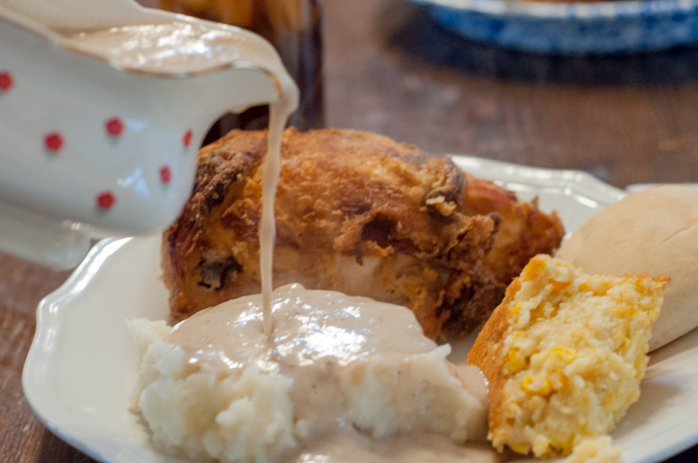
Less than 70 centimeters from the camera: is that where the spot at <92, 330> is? Yes
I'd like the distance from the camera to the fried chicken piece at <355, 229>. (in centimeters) Roughly 33.8 centimeters
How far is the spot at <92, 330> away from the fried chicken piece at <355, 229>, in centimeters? Roughly 10.0 centimeters
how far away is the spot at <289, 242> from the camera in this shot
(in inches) Roughly 13.5 inches
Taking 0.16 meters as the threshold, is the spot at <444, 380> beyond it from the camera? Yes
